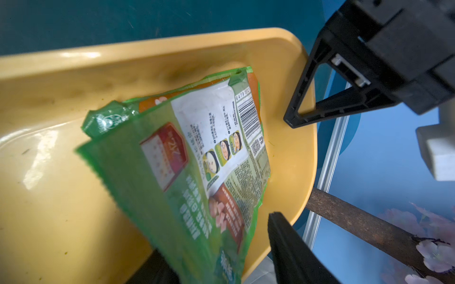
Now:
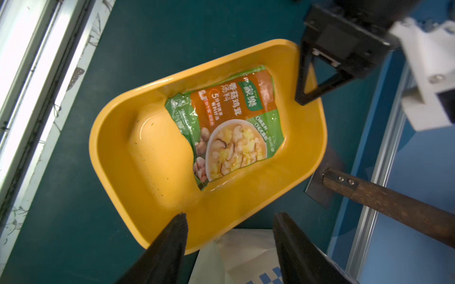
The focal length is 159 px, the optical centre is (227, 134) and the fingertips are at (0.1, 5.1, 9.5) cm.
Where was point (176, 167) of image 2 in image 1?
[87, 227]
